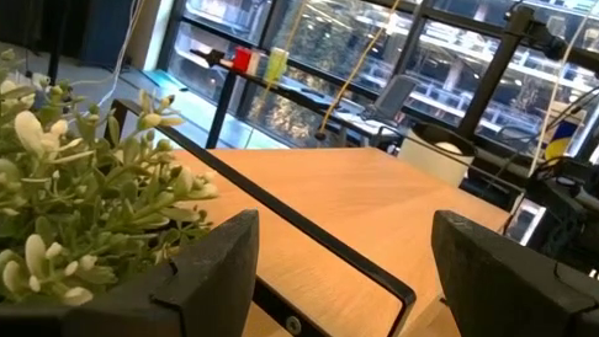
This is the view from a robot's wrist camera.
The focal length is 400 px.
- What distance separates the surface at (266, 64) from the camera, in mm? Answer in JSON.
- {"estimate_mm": 2463}
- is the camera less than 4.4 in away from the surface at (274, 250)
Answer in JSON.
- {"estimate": false}
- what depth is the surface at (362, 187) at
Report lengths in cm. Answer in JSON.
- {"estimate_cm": 37.2}
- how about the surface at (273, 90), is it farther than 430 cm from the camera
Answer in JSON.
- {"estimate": false}
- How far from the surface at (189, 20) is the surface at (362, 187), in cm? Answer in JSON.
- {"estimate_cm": 432.3}
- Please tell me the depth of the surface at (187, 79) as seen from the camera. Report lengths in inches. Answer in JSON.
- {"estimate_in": 168.6}
